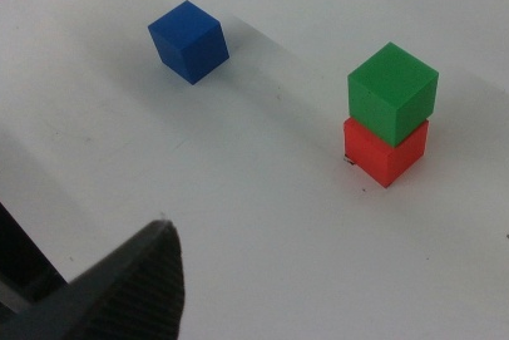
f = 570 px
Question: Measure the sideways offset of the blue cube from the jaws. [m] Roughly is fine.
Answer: Left 0.13 meters

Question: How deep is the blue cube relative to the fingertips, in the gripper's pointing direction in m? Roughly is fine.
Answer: Approximately 0.42 meters

